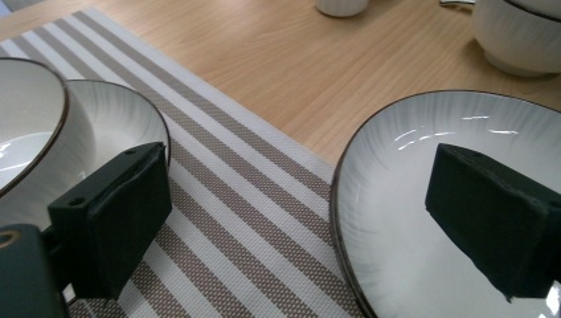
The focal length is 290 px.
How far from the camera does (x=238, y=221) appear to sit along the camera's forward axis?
18.2 centimetres

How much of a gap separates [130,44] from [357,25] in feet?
0.799

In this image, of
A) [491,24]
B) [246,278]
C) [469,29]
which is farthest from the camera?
[469,29]

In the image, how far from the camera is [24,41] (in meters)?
0.308

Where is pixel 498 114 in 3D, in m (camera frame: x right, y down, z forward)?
(0.145, -0.029, 0.189)

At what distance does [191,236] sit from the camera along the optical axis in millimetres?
177

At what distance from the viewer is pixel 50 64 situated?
11.18 inches

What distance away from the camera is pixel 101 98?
8.56 inches

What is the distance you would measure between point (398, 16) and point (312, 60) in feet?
0.419

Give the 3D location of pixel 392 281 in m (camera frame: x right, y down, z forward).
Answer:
(0.055, 0.060, 0.139)

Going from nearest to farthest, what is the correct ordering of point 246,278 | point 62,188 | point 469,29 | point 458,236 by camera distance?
point 458,236 → point 62,188 → point 246,278 → point 469,29

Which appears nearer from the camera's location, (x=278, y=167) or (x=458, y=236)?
(x=458, y=236)

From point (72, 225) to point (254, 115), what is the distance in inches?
7.17

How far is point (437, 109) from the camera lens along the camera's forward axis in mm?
192

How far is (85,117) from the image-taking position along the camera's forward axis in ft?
0.519

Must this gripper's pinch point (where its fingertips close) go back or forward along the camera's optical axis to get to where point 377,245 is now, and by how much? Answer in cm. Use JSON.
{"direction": "forward", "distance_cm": 4.1}

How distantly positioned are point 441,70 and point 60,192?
0.299m

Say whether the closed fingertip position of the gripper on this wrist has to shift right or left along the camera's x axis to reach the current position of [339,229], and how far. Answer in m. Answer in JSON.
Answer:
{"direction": "right", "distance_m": 0.018}

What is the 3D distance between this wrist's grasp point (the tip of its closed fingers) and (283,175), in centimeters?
9.0

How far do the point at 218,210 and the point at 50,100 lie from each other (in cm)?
12.0

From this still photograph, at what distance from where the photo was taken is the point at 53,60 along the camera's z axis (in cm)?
28.8

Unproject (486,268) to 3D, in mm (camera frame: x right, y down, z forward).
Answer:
(55, 29, 76)

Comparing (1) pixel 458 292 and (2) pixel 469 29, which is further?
(2) pixel 469 29

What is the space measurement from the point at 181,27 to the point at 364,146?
0.256 metres

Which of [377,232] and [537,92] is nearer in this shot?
[377,232]

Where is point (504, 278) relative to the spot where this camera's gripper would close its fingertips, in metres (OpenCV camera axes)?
(0.046, 0.028, -0.041)

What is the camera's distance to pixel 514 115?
0.186 m
